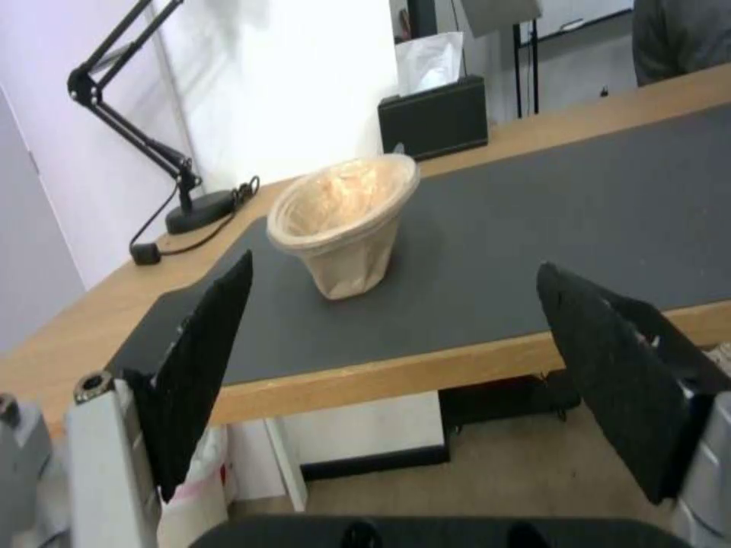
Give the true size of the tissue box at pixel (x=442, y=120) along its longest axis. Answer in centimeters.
roughly 18.9 centimeters
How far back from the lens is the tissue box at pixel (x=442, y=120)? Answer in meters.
roughly 0.679 meters
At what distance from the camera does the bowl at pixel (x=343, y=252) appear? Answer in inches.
roughly 12.3 inches
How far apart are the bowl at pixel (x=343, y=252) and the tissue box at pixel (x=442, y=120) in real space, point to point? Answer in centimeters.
roughly 44.6 centimeters
